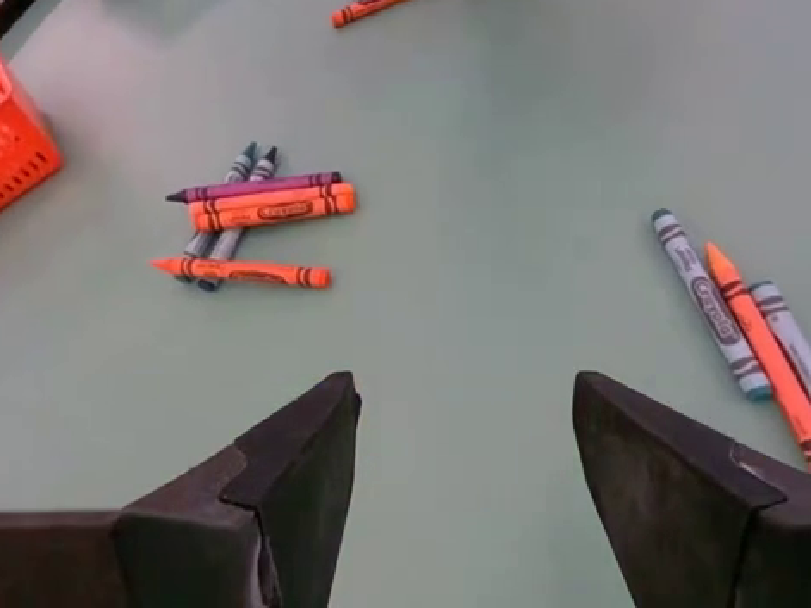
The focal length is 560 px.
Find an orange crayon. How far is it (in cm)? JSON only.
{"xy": [302, 209], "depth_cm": 28.1}
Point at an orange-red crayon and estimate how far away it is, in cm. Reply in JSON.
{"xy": [195, 266], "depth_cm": 27.6}
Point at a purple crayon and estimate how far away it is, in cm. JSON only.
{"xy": [204, 193], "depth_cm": 29.1}
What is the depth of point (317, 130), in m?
0.32
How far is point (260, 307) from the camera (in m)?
0.27
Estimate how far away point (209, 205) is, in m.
0.29
